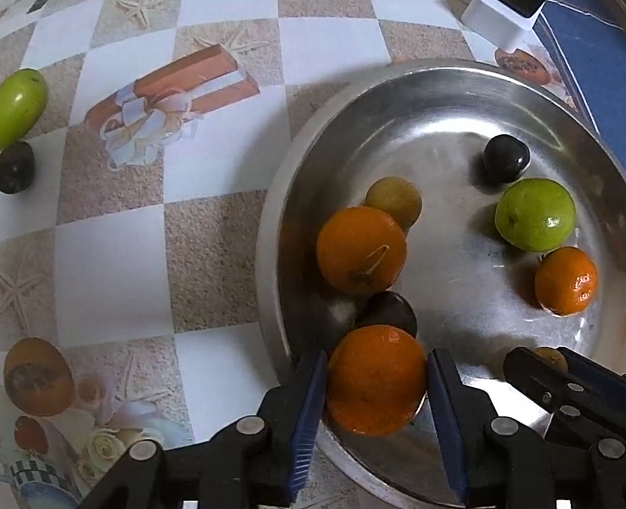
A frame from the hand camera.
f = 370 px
Point column 221, row 111 and point column 471, row 455: which is further from the camera? Point column 221, row 111
Calculate the distance from point column 150, row 22 to point column 493, row 192. Approx. 9.6 in
Guess how far point column 200, row 95 is from the lens. Approx. 7.1 in
